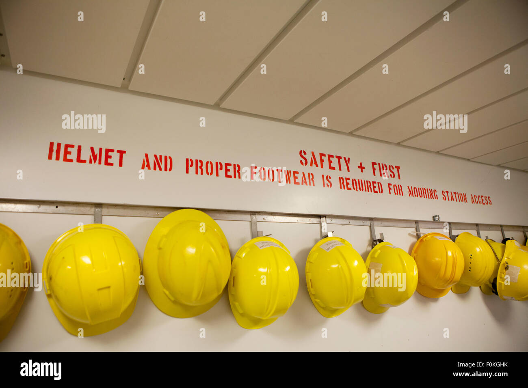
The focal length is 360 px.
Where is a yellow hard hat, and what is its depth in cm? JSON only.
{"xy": [91, 279], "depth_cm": 81.5}
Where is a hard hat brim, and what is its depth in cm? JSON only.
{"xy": [91, 328], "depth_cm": 90.4}
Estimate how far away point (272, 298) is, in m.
1.001
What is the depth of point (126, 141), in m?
1.044
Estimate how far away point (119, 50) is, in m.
0.905
